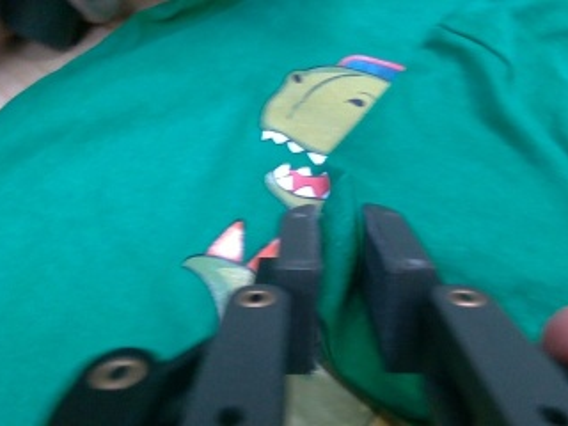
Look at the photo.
Let me know the depth of the point at [219, 36]. (in m) Answer in a sentence. Answer: The camera's distance to the point at [219, 36] comes out to 0.160 m.
Camera-to-point at [394, 407] range in m? Answer in a sentence. Answer: From the viewpoint of this photo, the point at [394, 407] is 0.078 m away.
Estimate the real-world distance between the point at [247, 157] and the point at [219, 36]. (in m) Answer in a sentence. Answer: Taking depth into account, the point at [247, 157] and the point at [219, 36] are 0.070 m apart.
How far off is the point at [235, 205] from whoever took this picture in m? Answer in a sentence. Answer: The camera sees the point at [235, 205] at a depth of 0.108 m.
